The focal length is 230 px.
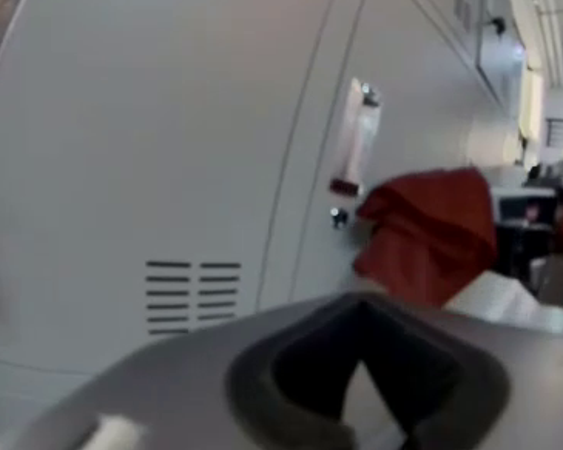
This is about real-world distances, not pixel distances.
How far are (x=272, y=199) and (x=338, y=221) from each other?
2.86 inches

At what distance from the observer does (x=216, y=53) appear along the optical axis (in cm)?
13.3

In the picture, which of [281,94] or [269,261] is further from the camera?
[269,261]

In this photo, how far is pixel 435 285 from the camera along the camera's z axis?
0.151 meters

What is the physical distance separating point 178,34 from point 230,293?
0.610ft

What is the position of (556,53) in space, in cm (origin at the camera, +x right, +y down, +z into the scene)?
(543.8, -344.1, 172.0)

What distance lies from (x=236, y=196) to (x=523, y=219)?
22.0 cm

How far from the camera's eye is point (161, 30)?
11.5 cm

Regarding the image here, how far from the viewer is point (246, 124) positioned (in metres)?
0.158

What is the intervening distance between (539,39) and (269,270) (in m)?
6.146

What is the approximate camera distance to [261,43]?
141 mm

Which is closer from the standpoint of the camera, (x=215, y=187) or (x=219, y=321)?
(x=215, y=187)

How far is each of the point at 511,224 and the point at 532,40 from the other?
596.1 centimetres

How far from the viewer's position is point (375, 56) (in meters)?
0.178

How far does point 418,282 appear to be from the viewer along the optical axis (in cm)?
15.3

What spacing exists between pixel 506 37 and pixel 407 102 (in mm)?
567

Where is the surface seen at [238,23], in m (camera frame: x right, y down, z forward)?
(-0.040, -0.134, 0.130)

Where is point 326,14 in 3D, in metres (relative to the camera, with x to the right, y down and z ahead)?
(0.026, -0.176, 0.147)

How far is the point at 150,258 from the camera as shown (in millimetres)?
160

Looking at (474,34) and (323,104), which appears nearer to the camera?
(323,104)

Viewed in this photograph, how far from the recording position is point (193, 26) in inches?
4.77

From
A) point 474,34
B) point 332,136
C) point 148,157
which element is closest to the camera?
point 148,157

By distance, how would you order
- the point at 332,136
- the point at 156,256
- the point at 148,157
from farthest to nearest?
the point at 332,136 > the point at 156,256 > the point at 148,157
